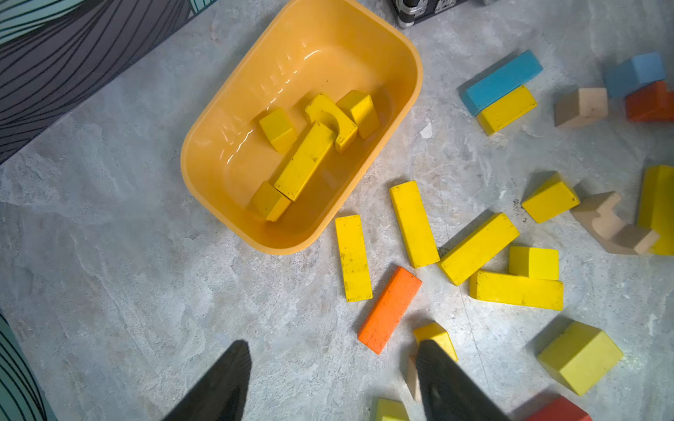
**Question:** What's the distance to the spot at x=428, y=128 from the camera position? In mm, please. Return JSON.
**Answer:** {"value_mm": 294}

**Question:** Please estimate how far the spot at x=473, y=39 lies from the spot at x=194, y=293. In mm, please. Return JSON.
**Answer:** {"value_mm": 453}

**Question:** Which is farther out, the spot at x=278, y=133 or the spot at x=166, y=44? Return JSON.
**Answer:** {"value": "spot at x=166, y=44"}

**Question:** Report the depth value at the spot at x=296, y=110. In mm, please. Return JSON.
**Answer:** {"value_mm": 296}

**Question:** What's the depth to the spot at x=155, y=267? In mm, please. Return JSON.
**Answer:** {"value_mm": 284}

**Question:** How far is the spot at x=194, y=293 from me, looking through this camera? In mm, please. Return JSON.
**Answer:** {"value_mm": 279}

